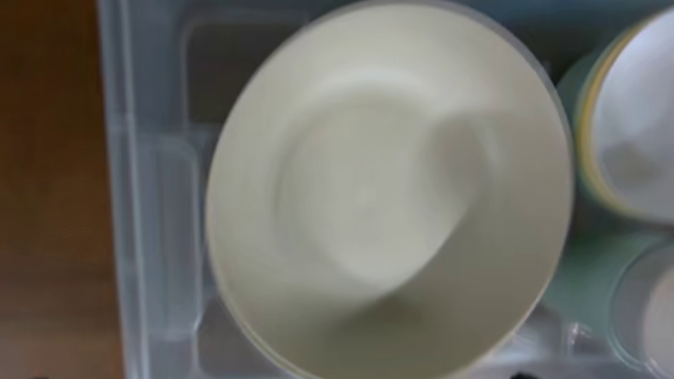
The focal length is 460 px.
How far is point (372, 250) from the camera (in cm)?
29.0
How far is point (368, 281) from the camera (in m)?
0.29
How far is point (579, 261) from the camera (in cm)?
27.5
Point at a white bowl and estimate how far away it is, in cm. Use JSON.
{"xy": [391, 193], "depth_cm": 28.5}
